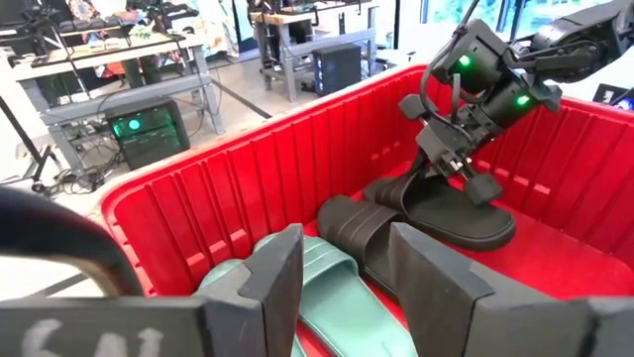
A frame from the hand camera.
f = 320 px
Query: camera to the spot at pixel column 406, row 184 distance pls
Give it in centimetres. Tell me briefly.
Result: Estimated at 48.8cm.
Query: how far is the spot at pixel column 463, row 125 from the spot at pixel column 296, row 187 in real life
Give it in centimetres. Tell me briefly.
Result: About 24.5cm.
Query: How far would I have to move to get from the spot at pixel column 534, row 46 to the spot at pixel column 393, row 173 in a straight line? Give it in centimetres. Tell me briefly.
Result: I get 33.4cm.
Query: distance from the spot at pixel column 395, row 152 to the spot at pixel column 406, row 184? Give it in centimetres. Tell me briefly.
Result: The distance is about 15.9cm.
Query: Okay, the spot at pixel column 463, row 125 versus the spot at pixel column 296, row 187: which one's closer to the camera? Tell me briefly.
Result: Closer: the spot at pixel column 463, row 125
Query: What's the z-distance of the spot at pixel column 395, row 152 from the camera? Give it in centimetres. Tell me briefly.
Result: 63.3cm, roughly.
Query: Give me the depth of the spot at pixel column 611, row 198. Give it in centimetres. Tell me briefly.
Result: I'd say 43.4cm.
